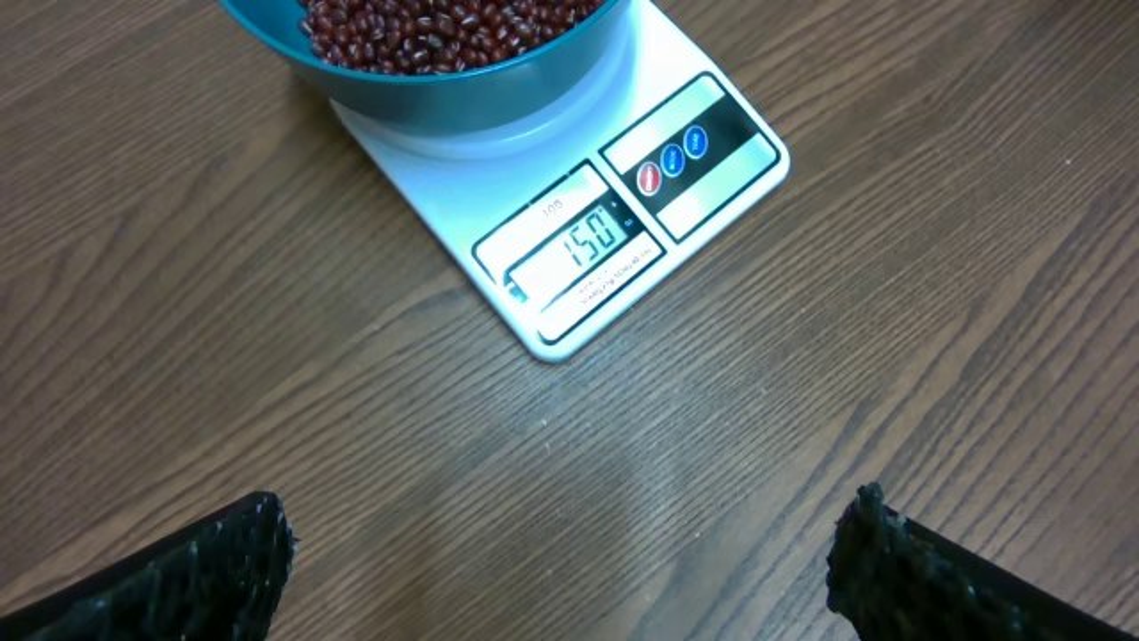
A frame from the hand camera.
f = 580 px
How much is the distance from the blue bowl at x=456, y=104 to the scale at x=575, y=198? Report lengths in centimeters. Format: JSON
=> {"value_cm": 7.6}
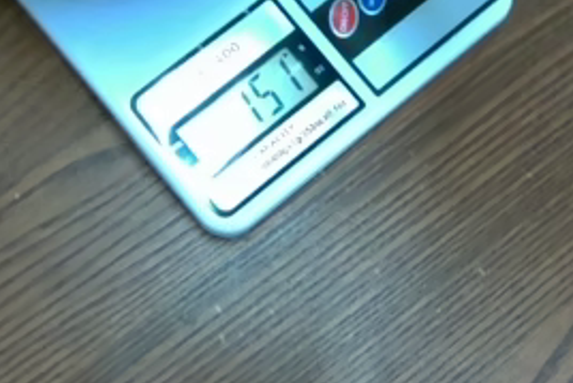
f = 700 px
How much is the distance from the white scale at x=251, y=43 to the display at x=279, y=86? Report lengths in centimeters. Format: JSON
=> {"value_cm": 1.9}
